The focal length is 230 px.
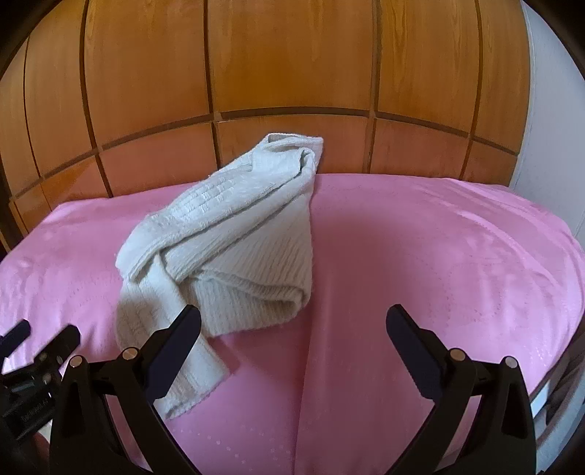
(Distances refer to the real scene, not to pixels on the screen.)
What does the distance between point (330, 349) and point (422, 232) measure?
263mm

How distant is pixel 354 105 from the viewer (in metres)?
0.432

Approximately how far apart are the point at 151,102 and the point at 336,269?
55.5 cm

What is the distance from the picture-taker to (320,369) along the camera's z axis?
0.596 feet

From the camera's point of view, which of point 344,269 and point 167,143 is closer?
point 344,269

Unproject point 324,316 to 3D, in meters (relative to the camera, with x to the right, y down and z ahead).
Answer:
(0.035, 0.078, 0.228)

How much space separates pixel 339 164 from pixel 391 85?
0.250 meters

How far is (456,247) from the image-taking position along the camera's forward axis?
0.306 m

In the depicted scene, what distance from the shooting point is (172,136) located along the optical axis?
45.6cm

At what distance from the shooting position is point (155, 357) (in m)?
0.066

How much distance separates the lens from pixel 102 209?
0.444 metres

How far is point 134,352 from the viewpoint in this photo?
63 millimetres

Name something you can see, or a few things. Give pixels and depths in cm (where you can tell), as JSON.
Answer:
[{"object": "pink quilted cover", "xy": [420, 255], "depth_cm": 29.6}, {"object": "crumpled ribbed cream knit", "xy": [227, 233]}]

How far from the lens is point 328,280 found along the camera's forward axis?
269 millimetres

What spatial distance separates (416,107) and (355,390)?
59.3cm

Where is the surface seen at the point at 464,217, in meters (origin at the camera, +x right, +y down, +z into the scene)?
(0.366, -0.054, 0.370)

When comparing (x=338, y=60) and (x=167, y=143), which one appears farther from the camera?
(x=167, y=143)

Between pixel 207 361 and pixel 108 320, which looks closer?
pixel 207 361
